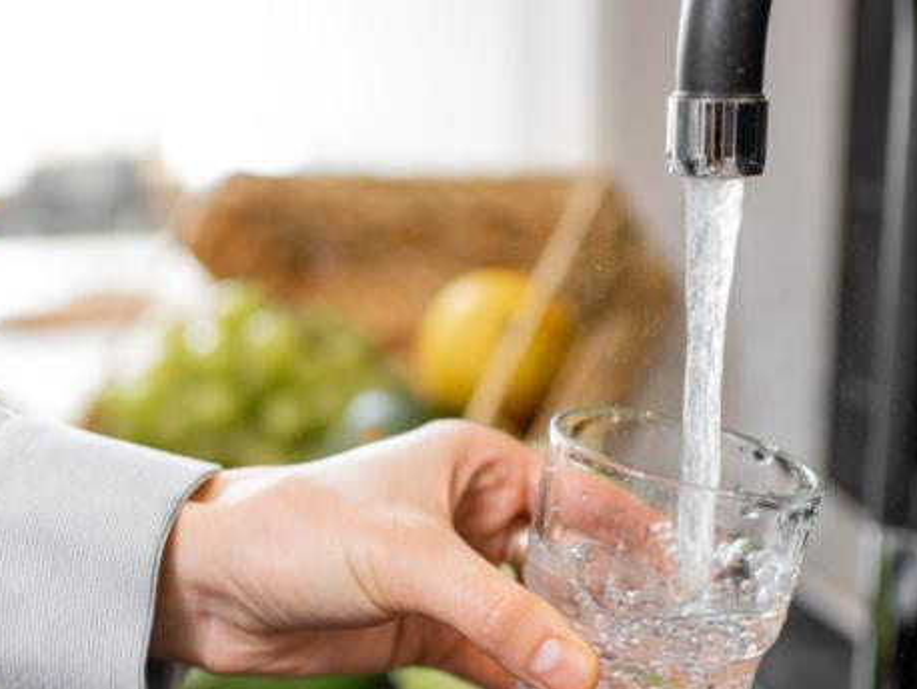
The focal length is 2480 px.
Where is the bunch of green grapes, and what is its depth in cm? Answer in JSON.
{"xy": [257, 387], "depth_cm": 109.6}
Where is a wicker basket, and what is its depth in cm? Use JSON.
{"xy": [445, 243], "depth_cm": 126.3}
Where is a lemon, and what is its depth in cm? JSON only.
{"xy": [477, 339], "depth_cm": 111.7}
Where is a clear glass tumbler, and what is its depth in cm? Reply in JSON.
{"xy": [651, 613], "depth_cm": 65.3}
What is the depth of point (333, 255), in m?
1.255
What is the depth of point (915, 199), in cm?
81.0
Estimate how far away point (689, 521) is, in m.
0.644
